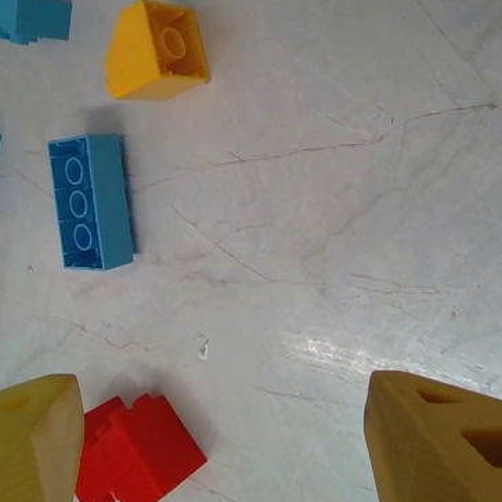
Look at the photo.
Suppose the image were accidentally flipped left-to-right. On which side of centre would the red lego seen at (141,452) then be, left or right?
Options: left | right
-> right
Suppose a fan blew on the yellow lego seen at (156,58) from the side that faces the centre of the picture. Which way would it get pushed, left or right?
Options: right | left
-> left
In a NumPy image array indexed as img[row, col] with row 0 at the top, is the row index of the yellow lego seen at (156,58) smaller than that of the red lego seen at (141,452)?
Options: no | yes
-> yes
